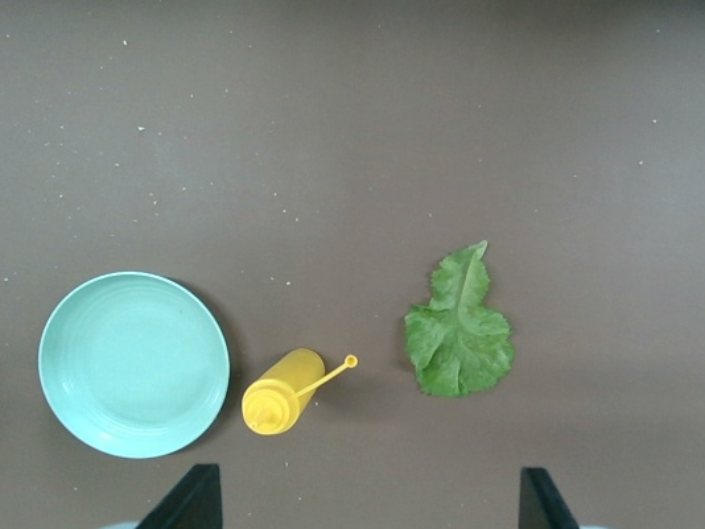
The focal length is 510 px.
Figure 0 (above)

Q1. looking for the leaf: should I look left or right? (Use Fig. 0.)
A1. right

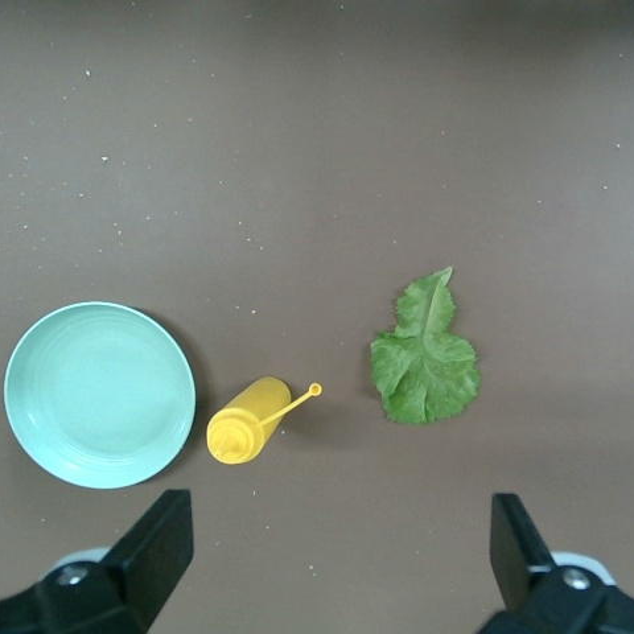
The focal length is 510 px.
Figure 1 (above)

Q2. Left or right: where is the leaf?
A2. right

